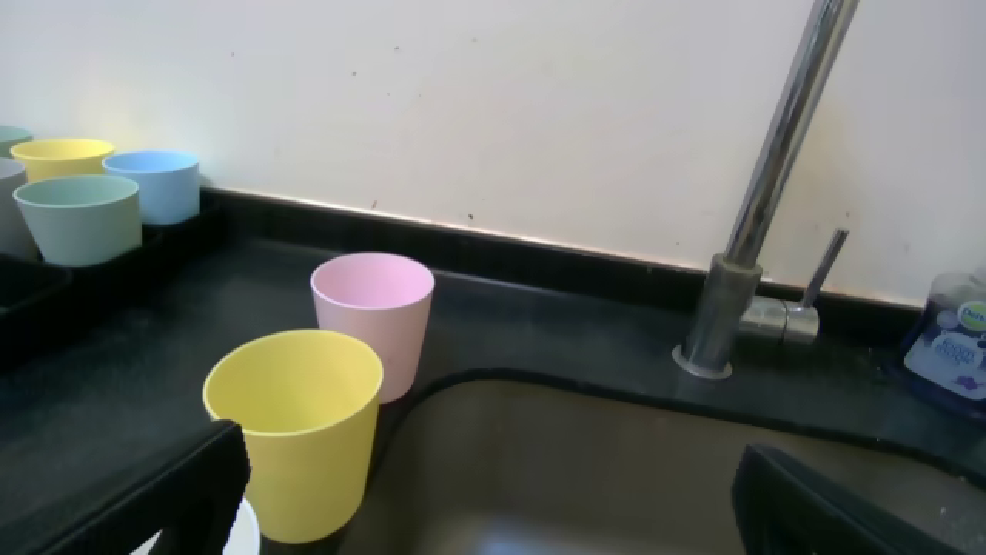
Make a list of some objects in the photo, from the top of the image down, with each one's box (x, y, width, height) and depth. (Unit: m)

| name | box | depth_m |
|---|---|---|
| metal faucet | [673, 0, 185, 379] | 0.375 |
| yellow cup | [11, 139, 103, 43] | 0.469 |
| blue cup | [103, 150, 97, 75] | 0.449 |
| gray cup | [14, 174, 128, 93] | 0.365 |
| black tray | [0, 202, 226, 168] | 0.333 |
| pink cup | [311, 253, 123, 149] | 0.354 |
| soap bottle | [897, 267, 89, 155] | 0.398 |
| yellow cup | [203, 330, 181, 213] | 0.270 |
| sink | [340, 381, 646, 174] | 0.326 |

